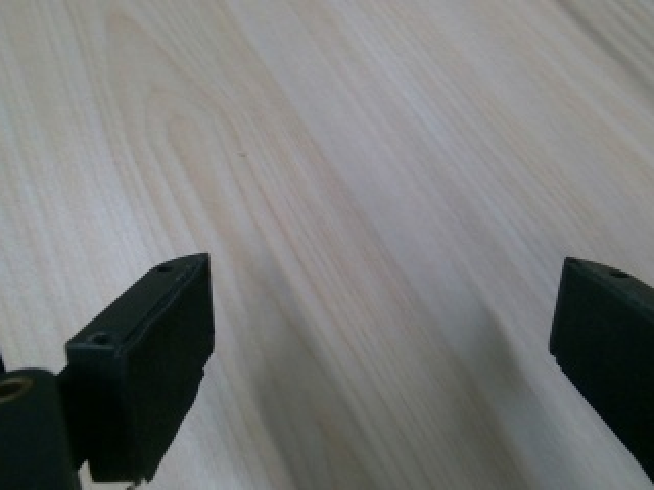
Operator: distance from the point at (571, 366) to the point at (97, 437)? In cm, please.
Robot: 8.7 centimeters.
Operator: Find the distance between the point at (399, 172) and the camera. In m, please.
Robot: 0.134 meters.
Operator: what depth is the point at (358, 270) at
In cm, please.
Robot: 12.6 centimeters.
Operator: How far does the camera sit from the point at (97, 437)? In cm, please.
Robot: 6.5 centimeters.
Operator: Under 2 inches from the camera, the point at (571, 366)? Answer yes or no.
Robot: No.
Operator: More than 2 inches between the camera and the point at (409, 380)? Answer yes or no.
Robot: Yes.
